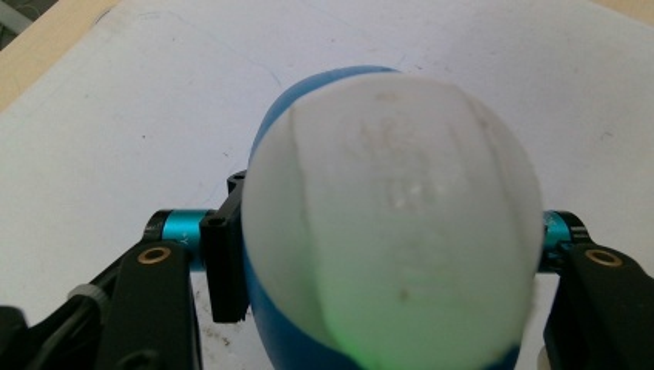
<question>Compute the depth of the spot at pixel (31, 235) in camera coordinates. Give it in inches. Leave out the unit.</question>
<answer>9.7</answer>
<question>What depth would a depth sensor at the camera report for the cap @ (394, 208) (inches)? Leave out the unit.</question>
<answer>3.0</answer>
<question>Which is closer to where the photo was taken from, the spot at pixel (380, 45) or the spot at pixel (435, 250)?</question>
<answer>spot at pixel (435, 250)</answer>
